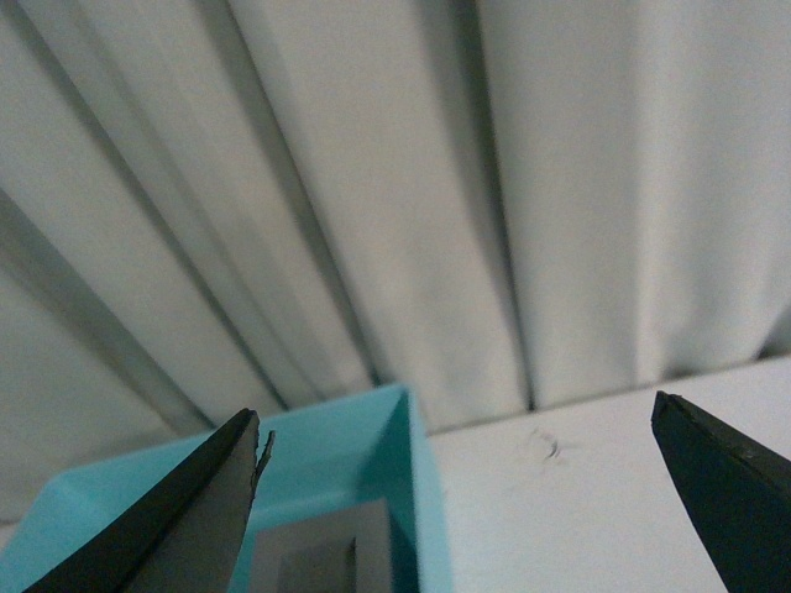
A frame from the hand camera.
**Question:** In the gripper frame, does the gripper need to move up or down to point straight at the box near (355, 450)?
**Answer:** Down.

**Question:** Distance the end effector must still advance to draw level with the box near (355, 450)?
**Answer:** 8.0 in.

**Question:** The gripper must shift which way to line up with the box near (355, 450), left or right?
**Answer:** Left.

